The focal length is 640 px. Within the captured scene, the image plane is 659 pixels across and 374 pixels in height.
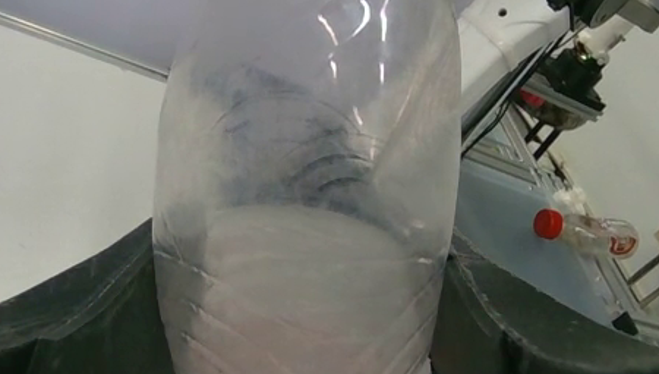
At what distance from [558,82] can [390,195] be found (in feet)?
4.953

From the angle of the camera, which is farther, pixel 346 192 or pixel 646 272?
pixel 646 272

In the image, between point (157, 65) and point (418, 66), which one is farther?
point (157, 65)

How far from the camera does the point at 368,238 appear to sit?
9.5 centimetres

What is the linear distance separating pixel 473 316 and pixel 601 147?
2.887 metres

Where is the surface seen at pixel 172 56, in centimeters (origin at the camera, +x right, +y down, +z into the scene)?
(-19.2, -16.0, 76.4)

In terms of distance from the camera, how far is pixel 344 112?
91 mm

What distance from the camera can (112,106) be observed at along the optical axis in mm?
642

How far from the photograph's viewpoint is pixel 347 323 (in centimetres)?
9.9

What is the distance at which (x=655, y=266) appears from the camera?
2.416 m

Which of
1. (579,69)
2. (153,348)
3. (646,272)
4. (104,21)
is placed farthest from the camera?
(646,272)

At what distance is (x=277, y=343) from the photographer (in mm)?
100

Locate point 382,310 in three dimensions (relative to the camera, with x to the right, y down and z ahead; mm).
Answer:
(8, 19, 100)

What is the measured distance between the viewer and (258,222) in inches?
3.73

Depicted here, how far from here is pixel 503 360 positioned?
7.4 cm

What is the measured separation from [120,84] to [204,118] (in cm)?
61.7

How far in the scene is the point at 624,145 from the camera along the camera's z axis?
8.657 feet

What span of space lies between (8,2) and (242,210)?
0.721m

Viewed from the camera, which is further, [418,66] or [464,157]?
[464,157]

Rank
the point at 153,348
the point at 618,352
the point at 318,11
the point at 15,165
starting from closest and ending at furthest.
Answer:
the point at 618,352 → the point at 318,11 → the point at 153,348 → the point at 15,165

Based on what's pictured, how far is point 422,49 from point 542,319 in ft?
0.135

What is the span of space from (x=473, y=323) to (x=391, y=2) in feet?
0.151

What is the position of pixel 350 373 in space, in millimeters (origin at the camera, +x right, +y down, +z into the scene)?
(3, 29, 103)
